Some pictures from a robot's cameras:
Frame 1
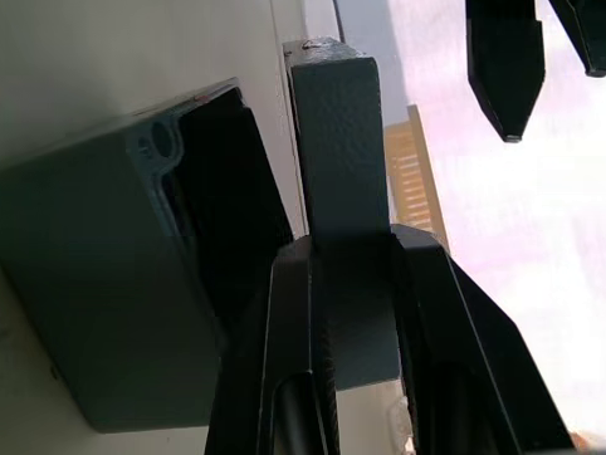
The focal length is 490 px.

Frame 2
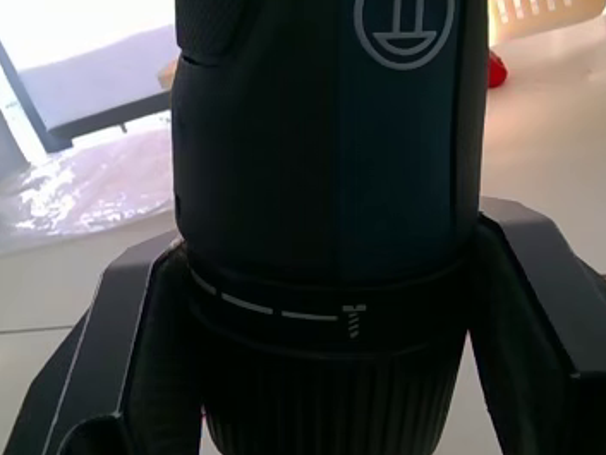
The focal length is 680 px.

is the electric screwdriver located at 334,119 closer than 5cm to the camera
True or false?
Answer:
False.
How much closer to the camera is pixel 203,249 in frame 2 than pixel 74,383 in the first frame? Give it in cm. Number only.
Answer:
3.4
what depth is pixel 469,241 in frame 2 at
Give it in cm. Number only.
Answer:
8.2
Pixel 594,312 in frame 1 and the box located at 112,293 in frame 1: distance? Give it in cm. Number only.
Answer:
87.8
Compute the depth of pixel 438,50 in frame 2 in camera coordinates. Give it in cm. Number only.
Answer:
6.9
